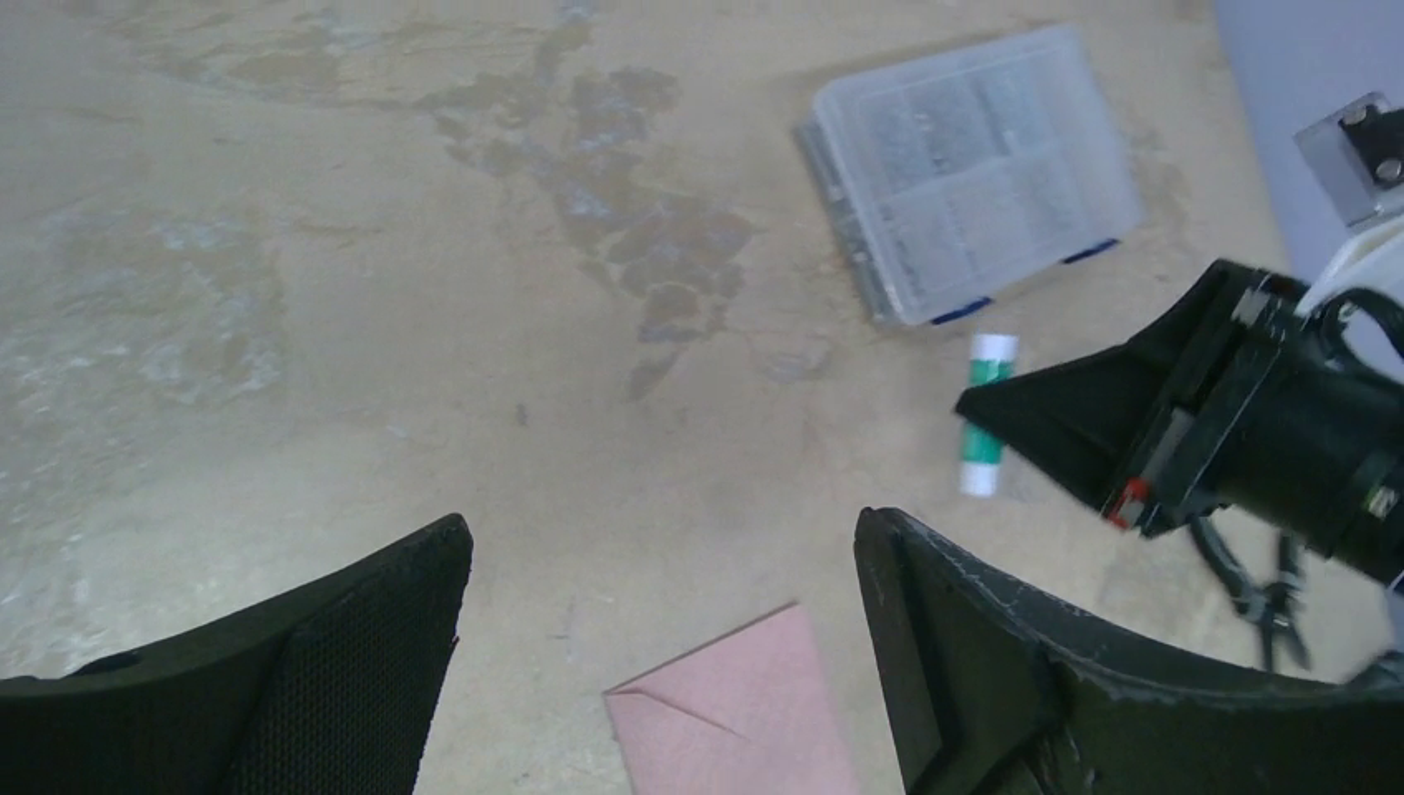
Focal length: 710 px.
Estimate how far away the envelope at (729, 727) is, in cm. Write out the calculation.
True size ~ 11.0 cm
Edge pixels: (625, 758), (828, 698)
Size in the image = sqrt((828 - 625)**2 + (758 - 698)**2) = 212 px
Depth = focal length * true size / size in the image = 710 * 11.0 / 212 = 36.8 cm
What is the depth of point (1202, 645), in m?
0.495
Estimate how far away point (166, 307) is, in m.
0.277
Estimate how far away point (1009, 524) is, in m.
0.435
